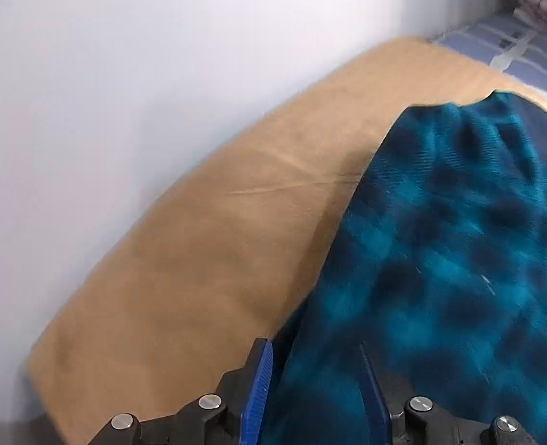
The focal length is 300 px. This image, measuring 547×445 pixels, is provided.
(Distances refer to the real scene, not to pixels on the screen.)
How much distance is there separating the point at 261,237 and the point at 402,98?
0.769 feet

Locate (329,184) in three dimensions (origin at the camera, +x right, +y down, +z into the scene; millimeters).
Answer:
(48, -34, 255)

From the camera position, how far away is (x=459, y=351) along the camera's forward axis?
0.472 feet

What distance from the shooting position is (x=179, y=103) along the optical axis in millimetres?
290

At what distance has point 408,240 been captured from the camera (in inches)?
7.80

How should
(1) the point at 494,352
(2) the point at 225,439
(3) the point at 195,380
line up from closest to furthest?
(2) the point at 225,439 < (1) the point at 494,352 < (3) the point at 195,380

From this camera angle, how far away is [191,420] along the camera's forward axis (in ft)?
0.198

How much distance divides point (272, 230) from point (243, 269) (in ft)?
0.131

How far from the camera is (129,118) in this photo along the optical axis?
260mm

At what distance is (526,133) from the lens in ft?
0.787

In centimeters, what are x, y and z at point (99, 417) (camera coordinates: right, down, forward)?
(-16.4, 16.4, 19.1)

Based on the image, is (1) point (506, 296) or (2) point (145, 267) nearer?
(1) point (506, 296)

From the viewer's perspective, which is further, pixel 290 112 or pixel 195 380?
pixel 290 112

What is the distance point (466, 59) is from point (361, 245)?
0.427 meters

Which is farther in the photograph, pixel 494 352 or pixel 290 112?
pixel 290 112

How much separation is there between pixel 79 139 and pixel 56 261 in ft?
0.465

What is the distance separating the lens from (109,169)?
0.276m

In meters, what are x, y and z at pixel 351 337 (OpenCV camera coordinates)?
(0.048, 0.071, 0.171)

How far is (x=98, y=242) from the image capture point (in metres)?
0.310

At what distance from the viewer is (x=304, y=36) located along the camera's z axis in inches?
13.04

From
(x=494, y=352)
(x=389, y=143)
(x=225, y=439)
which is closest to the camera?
(x=225, y=439)

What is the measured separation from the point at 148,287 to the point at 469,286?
26.0cm

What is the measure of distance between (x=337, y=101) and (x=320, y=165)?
111 mm
